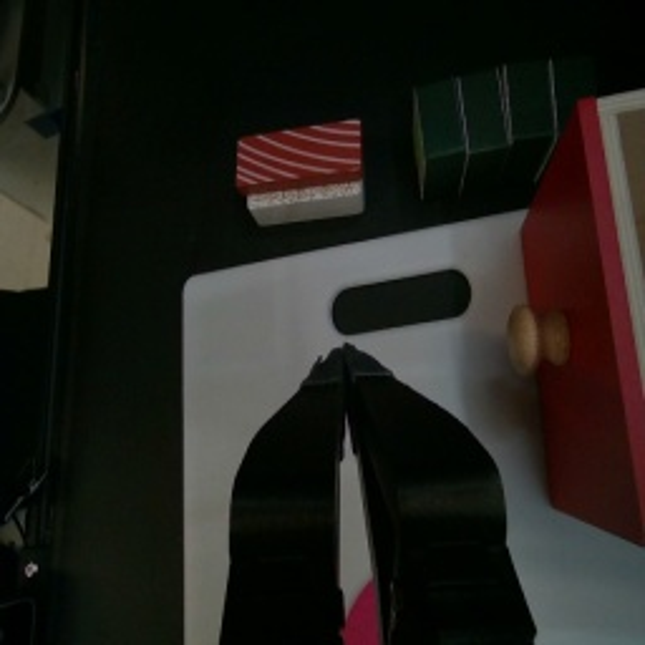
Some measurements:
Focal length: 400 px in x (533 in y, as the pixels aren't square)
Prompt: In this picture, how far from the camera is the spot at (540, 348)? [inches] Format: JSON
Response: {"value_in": 6.3}

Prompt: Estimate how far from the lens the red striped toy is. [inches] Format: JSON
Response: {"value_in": 8.7}

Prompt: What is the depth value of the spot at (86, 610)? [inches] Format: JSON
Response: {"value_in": 9.0}

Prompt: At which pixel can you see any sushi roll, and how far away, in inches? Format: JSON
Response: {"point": [492, 129], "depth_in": 7.8}

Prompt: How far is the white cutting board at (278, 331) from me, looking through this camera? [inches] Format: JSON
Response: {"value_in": 9.3}

